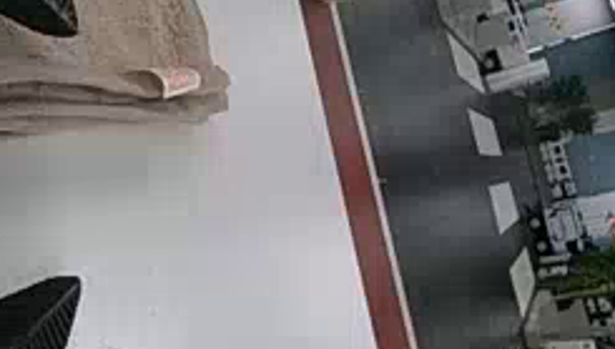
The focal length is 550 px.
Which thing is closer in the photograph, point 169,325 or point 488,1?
point 169,325

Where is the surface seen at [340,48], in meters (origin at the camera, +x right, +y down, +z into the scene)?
(0.180, -0.704, 3.040)

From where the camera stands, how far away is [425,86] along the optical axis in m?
4.733

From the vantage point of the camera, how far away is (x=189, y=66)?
27.3cm

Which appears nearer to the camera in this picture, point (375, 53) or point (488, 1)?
point (375, 53)

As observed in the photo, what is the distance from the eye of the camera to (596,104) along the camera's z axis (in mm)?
12890

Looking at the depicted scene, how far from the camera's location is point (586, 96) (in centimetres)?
1293.7

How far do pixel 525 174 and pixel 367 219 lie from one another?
25.019 ft

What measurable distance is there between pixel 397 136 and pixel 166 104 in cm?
345.7

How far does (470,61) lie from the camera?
7.581m

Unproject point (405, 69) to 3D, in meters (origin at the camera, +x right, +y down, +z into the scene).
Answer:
(0.765, -0.831, 4.287)

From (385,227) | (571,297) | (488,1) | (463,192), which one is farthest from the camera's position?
(571,297)

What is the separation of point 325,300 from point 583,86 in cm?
1425.0

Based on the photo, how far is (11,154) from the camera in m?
0.200

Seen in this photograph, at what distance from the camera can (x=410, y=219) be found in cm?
344.5

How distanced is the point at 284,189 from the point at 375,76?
3.245 m

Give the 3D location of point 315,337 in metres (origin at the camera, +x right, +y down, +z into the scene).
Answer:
(0.005, 0.106, 0.360)

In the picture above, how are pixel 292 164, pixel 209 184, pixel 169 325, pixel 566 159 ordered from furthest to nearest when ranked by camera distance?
pixel 566 159, pixel 292 164, pixel 209 184, pixel 169 325

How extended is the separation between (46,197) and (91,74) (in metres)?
0.053

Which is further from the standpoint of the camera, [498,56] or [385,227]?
[498,56]

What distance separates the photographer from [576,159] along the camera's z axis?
43.411 ft

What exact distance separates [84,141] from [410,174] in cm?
354.1

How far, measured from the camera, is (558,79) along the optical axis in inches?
514.44
